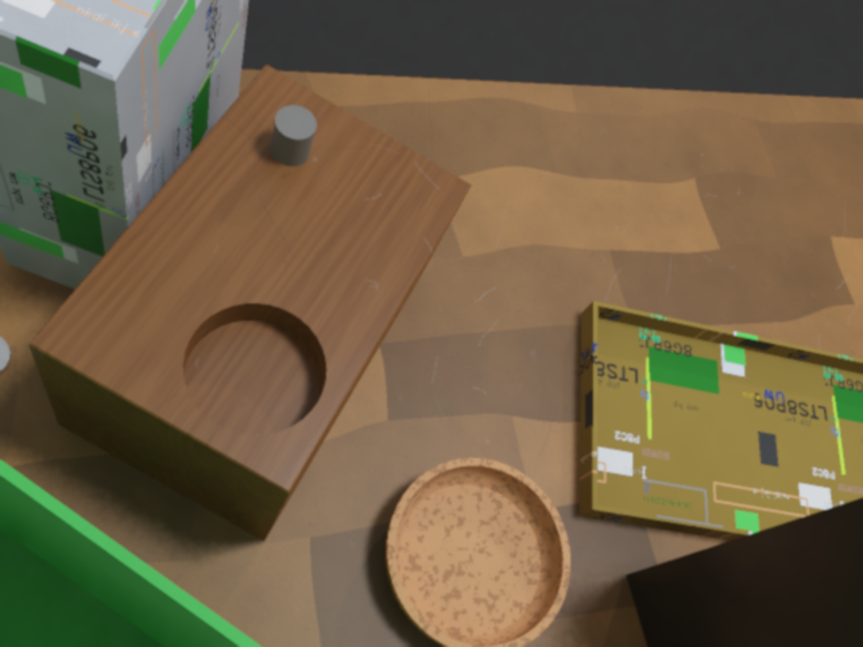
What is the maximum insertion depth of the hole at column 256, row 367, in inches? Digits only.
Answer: 0.5
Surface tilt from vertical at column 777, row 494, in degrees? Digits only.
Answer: 90
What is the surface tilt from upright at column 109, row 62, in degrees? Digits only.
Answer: 90
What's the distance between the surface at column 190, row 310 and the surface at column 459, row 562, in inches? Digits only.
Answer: 5.0
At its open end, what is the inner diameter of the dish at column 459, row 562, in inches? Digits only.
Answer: 2.3
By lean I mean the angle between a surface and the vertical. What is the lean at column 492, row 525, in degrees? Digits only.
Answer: 90
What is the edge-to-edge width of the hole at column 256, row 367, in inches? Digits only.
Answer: 1.5
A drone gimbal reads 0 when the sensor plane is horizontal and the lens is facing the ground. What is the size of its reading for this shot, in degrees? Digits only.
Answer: 29
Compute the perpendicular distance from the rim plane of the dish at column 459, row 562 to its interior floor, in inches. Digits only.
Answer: 0.4
